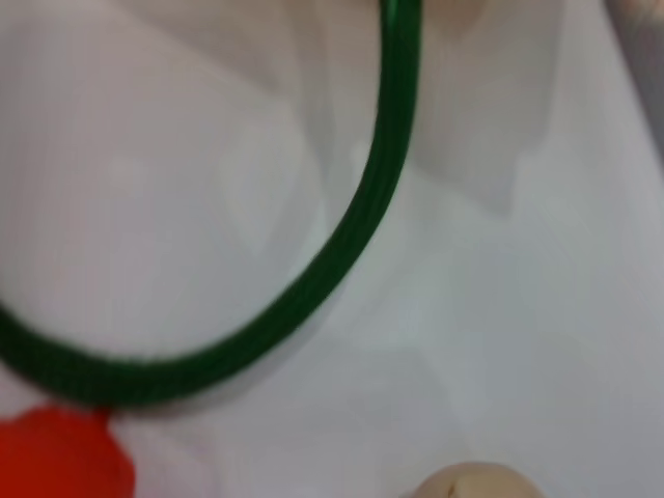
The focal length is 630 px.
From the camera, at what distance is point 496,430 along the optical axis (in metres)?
0.322

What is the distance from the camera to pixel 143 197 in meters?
0.318

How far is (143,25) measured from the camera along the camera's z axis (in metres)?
0.334

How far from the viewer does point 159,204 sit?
319 mm

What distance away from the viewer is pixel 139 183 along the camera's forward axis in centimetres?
31.9
